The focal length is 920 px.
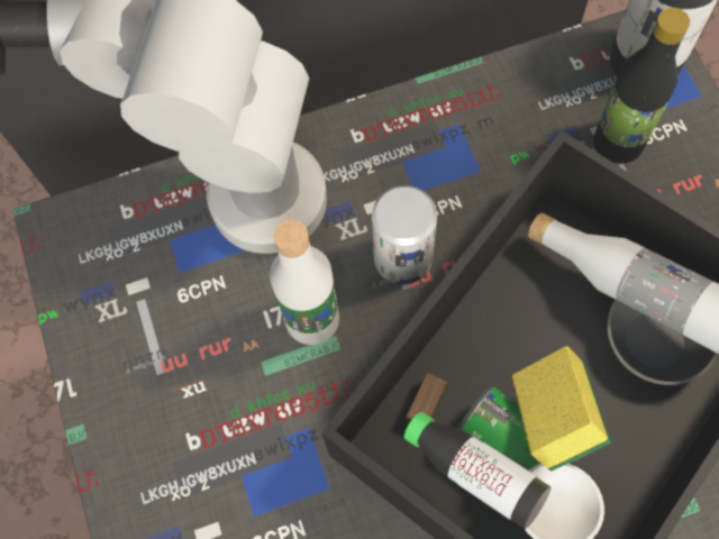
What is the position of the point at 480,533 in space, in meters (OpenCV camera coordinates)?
(0.122, 0.267, 0.931)

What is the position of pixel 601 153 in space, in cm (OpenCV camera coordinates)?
(28.3, -13.6, 108.1)

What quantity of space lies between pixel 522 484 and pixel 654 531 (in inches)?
5.21

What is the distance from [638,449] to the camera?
95.6cm

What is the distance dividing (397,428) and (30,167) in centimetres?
67.5

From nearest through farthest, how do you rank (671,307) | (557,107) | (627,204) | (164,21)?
(164,21), (671,307), (627,204), (557,107)

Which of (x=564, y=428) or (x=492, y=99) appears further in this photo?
(x=492, y=99)

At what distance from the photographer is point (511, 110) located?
1.112 metres

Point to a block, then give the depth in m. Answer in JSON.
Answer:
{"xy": [427, 398], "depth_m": 0.953}

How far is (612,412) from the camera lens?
0.971 meters

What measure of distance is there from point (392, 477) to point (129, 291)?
39.1 cm

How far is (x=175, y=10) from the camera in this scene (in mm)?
812

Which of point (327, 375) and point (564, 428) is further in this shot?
point (327, 375)

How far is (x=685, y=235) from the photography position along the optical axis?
948 millimetres

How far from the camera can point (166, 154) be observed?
4.558ft

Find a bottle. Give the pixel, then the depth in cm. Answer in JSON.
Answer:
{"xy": [642, 91], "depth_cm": 94.8}

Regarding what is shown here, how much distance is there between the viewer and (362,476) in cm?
92.1

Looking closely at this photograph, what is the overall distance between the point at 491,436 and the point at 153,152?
72.7 centimetres

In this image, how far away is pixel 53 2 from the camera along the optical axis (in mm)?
880
